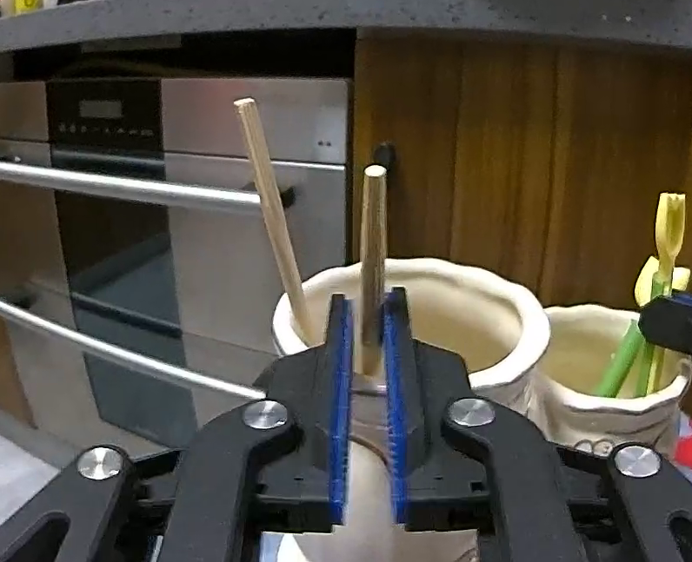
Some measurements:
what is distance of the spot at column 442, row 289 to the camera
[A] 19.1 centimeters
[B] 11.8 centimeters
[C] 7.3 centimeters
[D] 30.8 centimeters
[A]
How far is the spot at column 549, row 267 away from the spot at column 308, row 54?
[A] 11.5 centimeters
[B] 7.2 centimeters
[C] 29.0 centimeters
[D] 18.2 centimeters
[C]
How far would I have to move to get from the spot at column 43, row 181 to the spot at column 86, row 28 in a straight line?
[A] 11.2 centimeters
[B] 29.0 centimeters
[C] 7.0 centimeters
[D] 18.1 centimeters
[D]
